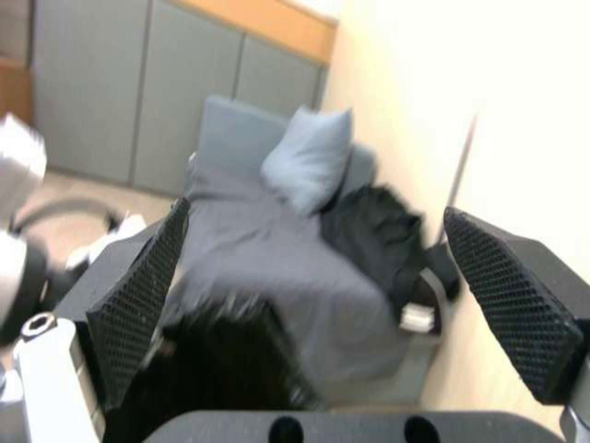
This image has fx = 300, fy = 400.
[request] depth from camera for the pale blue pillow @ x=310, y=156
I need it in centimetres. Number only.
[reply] 131.1
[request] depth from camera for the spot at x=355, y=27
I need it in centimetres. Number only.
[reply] 168.2
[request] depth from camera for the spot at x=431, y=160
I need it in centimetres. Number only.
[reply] 104.4
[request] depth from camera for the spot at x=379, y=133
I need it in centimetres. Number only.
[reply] 135.0
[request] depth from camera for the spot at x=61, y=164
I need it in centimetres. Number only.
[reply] 160.8
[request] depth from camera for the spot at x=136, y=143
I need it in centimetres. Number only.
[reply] 172.2
